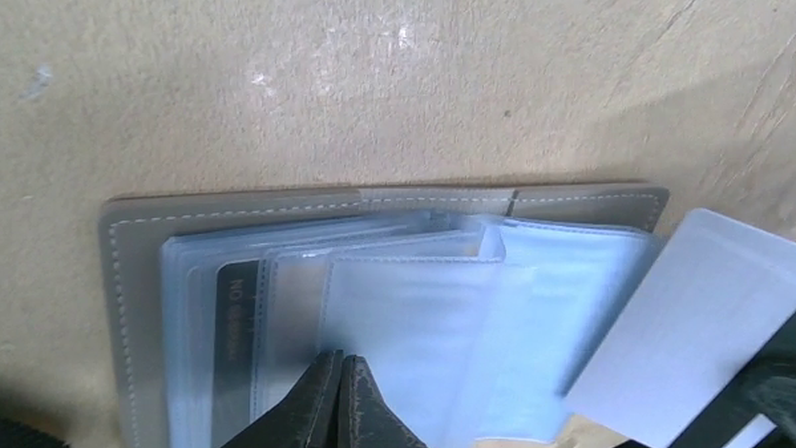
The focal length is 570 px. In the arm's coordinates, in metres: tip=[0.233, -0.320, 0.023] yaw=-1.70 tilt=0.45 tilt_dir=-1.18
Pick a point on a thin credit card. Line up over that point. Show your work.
Thin credit card: at (237, 279)
Going straight down, the gripper lands at: (322, 326)
Offset right in the picture ≈ -0.023 m
Offset up in the picture ≈ 0.027 m
Picture right, in the arm's axes = (cos(yaw), sin(yaw)) = (cos(-1.70), sin(-1.70)) = (-0.129, -0.992)
Picture up, in the arm's axes = (-sin(yaw), cos(yaw)) = (0.992, -0.129)
Move = offset right × picture right + offset up × picture up = -0.023 × (-0.129, -0.992) + 0.027 × (0.992, -0.129) = (0.030, 0.019) m
Goal = tip + move = (0.233, -0.320) + (0.030, 0.019) = (0.263, -0.301) m
Distance to move = √(0.030² + 0.019²) = 0.036 m
Lined up before moving (within 0.02 m)? 0.036 ≥ 0.02, so no
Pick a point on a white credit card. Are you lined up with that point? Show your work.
White credit card: at (746, 298)
Going straight down, the gripper lands at: (322, 326)
Offset right in the picture ≈ 0.104 m
Offset up in the picture ≈ 0.013 m
Picture right, in the arm's axes = (cos(yaw), sin(yaw)) = (cos(-1.70), sin(-1.70)) = (-0.129, -0.992)
Picture up, in the arm's axes = (-sin(yaw), cos(yaw)) = (0.992, -0.129)
Move = offset right × picture right + offset up × picture up = 0.104 × (-0.129, -0.992) + 0.013 × (0.992, -0.129) = (-0.001, -0.105) m
Goal = tip + move = (0.233, -0.320) + (-0.001, -0.105) = (0.232, -0.425) m
Distance to move = √((-0.001)² + (-0.105)²) = 0.105 m
Lined up (within 0.02 m)? 0.105 ≥ 0.02, so no
